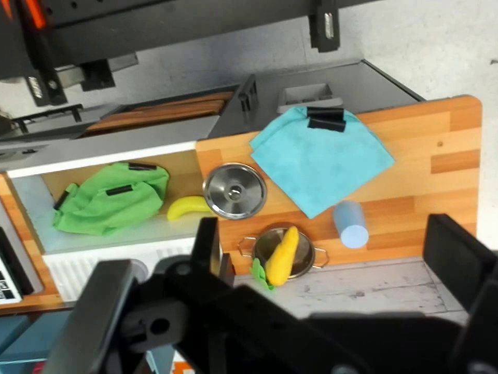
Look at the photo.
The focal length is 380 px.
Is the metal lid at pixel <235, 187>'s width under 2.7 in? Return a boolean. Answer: false
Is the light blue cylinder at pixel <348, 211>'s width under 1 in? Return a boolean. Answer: false
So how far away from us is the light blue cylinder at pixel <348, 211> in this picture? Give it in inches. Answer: 22.3 in
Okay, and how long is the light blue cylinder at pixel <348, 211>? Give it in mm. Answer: 76 mm
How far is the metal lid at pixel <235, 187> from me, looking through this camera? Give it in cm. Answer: 59.2 cm
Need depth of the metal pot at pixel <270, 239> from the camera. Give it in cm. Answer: 61.3 cm
